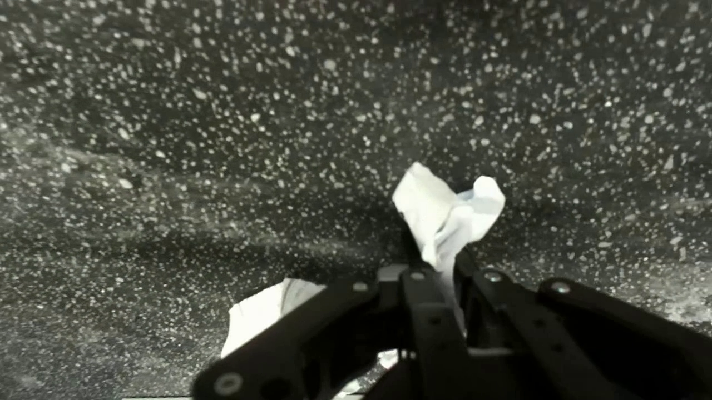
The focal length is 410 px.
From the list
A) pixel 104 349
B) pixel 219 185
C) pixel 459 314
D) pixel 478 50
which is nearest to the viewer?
pixel 478 50

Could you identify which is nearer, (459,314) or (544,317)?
(544,317)

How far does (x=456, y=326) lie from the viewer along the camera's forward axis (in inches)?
3.75

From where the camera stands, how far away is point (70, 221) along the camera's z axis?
0.189 meters

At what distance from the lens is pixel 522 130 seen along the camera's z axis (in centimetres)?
13.5

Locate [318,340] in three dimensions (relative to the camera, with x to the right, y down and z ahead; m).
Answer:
(-0.010, 0.034, 0.099)

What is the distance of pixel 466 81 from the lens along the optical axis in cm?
12.7

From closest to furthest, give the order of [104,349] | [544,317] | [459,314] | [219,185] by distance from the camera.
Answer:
[544,317]
[459,314]
[219,185]
[104,349]

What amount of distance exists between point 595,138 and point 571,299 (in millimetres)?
55

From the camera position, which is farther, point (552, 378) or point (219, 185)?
point (219, 185)

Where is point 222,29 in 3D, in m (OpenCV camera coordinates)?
(-0.041, -0.053, 0.124)

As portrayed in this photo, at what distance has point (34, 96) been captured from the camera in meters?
0.148

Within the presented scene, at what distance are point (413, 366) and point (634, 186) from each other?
0.112m

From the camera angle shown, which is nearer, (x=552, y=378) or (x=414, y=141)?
(x=552, y=378)

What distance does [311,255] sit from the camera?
0.186 metres

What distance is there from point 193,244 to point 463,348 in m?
0.143

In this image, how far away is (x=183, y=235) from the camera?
187mm

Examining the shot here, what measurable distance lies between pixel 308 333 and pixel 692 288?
0.171m

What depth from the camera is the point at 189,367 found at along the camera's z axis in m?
0.270

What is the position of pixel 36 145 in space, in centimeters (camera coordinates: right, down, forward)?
(-12.8, -2.3, 16.3)

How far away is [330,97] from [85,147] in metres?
0.102

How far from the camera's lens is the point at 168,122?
0.149 metres

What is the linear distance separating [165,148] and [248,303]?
3.74 inches
